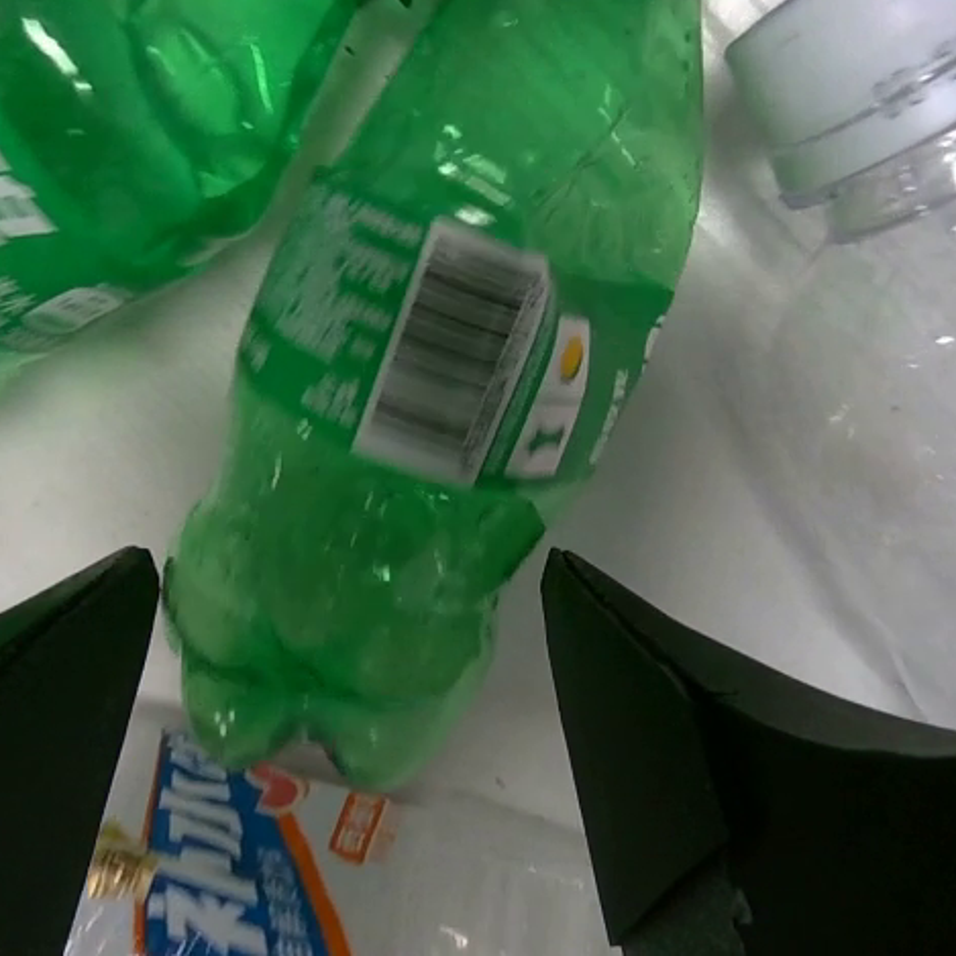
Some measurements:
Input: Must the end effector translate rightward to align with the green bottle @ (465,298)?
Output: yep
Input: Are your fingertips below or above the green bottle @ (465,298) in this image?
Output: below
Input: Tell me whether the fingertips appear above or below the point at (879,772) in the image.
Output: above
